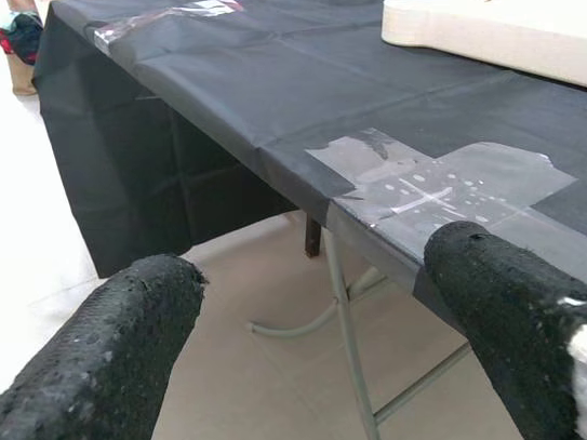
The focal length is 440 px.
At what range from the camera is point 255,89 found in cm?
32.9

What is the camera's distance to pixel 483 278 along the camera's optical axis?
82 mm

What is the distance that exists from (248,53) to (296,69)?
0.063m

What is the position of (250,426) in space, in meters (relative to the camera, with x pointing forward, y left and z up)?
(0.810, 0.079, -0.379)

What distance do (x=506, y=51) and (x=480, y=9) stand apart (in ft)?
0.190

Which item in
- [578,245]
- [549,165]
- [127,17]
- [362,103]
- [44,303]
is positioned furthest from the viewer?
[44,303]

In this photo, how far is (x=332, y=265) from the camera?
64.5 cm

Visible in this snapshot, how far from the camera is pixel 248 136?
0.872 feet

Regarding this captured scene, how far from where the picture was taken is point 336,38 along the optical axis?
0.450 metres

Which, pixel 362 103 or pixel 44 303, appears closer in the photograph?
pixel 362 103

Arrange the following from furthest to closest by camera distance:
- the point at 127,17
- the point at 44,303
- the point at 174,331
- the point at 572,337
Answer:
1. the point at 44,303
2. the point at 127,17
3. the point at 174,331
4. the point at 572,337

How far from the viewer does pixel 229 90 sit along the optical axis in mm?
327

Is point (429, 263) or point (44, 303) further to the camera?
point (44, 303)

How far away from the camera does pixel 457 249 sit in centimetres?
9.3

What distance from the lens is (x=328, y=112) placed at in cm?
29.2

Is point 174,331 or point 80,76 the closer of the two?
point 174,331

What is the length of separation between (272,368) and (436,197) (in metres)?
0.768

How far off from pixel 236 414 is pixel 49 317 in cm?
52.3

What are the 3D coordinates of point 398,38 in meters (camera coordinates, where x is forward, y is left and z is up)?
(0.435, -0.104, 0.179)

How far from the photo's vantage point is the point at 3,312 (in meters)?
1.046

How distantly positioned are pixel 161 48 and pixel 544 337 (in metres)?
0.429

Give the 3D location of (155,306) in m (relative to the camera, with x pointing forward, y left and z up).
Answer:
(0.079, 0.025, -0.015)
